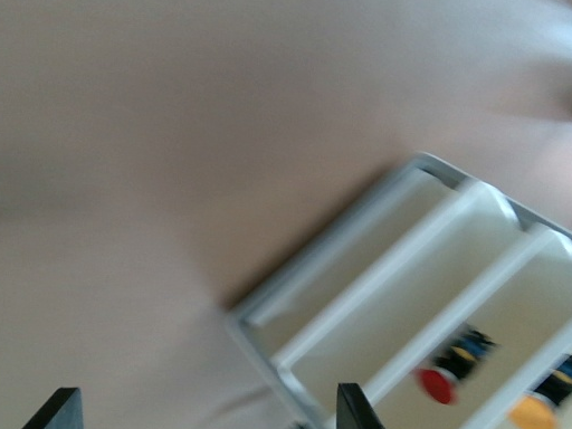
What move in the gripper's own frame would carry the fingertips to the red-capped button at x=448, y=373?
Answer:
Right by 0.210 metres; down by 0.095 metres; forward by 0.239 metres.
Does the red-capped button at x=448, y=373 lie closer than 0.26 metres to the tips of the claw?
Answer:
No.
